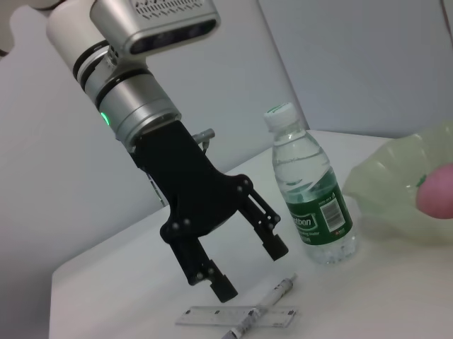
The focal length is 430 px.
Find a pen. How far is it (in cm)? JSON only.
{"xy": [264, 304], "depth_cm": 43.6}
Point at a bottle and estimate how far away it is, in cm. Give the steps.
Pixel: (312, 205)
Edges: (277, 107), (339, 261)
Size in pixels = √((339 − 277)² + (261 − 107)²) = 166 px
True size ≈ 17.8 cm
Depth = focal length × true size ÷ size in pixels = 430 × 17.8 ÷ 166 = 46.1 cm
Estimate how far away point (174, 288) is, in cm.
55.8
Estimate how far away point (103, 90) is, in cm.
34.3
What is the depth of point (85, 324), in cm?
57.0
